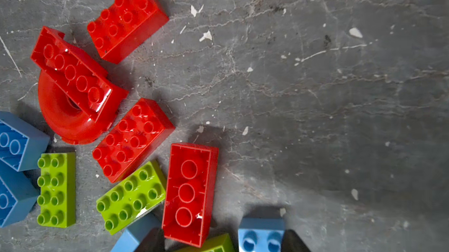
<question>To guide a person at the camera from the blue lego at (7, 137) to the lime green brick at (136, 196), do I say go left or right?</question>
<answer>right</answer>
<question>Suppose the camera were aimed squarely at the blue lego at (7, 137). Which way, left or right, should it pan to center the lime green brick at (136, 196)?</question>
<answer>right</answer>
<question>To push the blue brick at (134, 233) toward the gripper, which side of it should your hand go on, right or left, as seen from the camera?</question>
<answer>left</answer>
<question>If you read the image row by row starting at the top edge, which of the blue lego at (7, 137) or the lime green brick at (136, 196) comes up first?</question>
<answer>the blue lego</answer>
